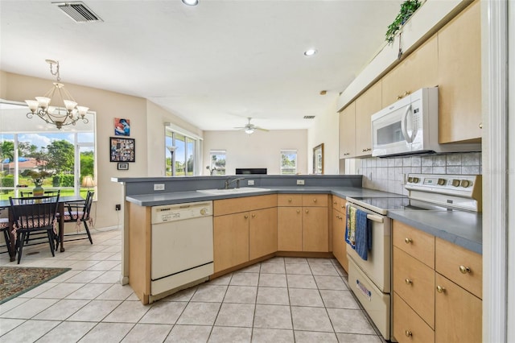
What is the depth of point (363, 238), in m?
1.592
